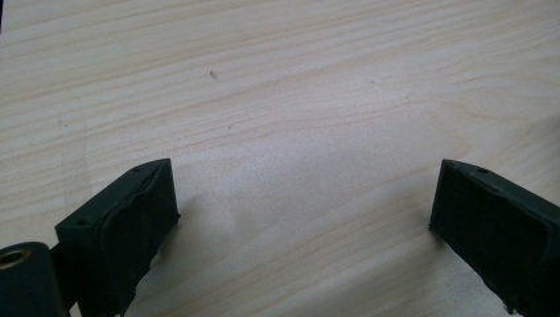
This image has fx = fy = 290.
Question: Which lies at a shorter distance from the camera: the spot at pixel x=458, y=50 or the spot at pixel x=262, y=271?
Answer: spot at pixel x=262, y=271

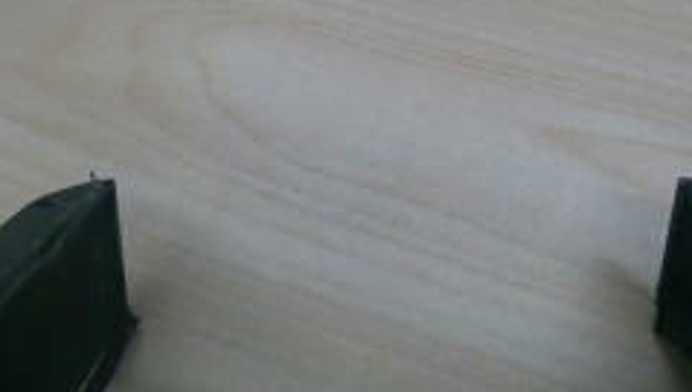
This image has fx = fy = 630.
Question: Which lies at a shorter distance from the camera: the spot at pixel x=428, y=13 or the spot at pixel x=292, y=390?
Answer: spot at pixel x=292, y=390

